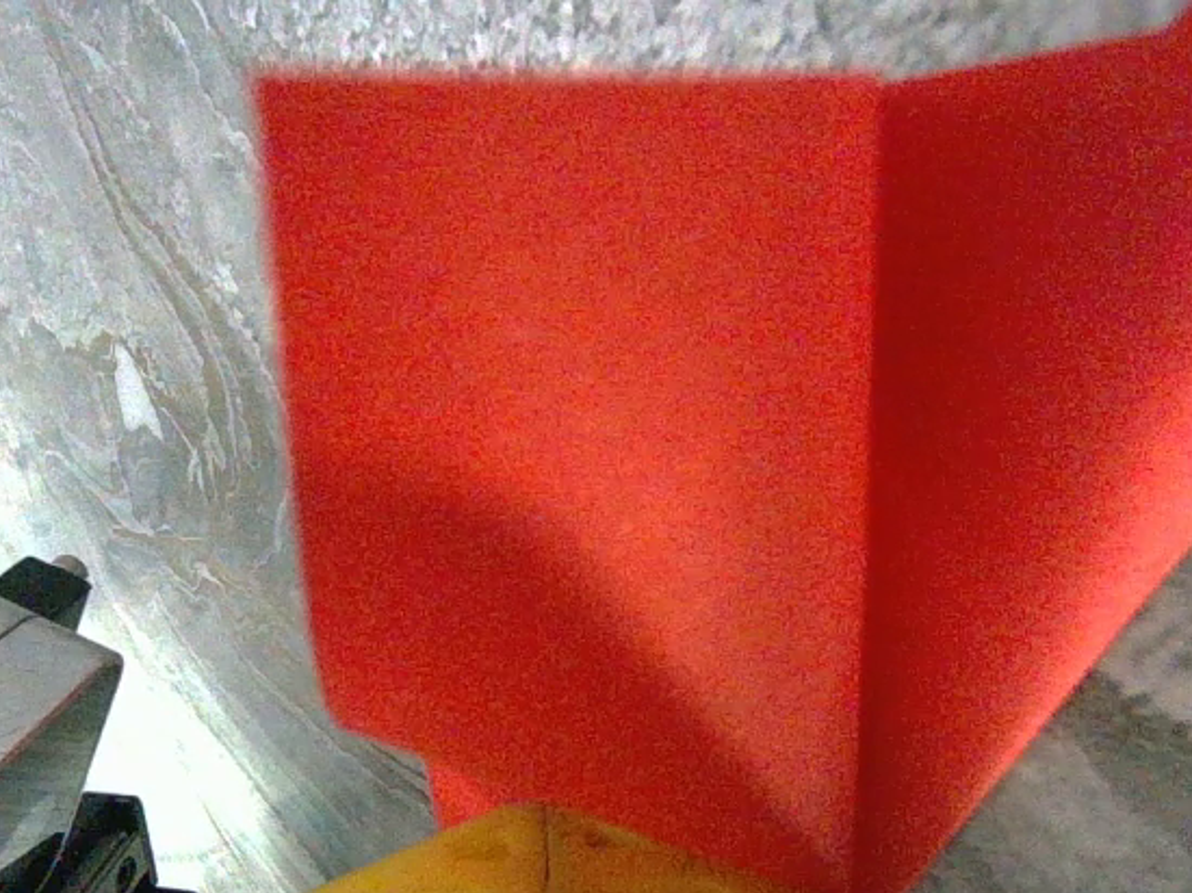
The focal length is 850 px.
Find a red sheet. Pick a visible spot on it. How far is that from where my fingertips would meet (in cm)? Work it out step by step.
Where the fingertips would meet: at (549, 841), depth ≈ 9.3 cm
Red sheet: at (597, 352), depth ≈ 6.4 cm
Forward = object depth − fingertip depth = 6.4 − 9.3 = -2.9 cm
Right of the fingertips ≈ 0.3 cm
Down from the fingertips ≈ -4.8 cm
Total distance = √(forward² + right² + down²) = √((-2.9)² + 0.3² + (-4.8)²) = 5.6 cm
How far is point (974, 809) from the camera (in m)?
0.057
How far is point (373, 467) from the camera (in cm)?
8.5
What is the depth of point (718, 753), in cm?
6.8
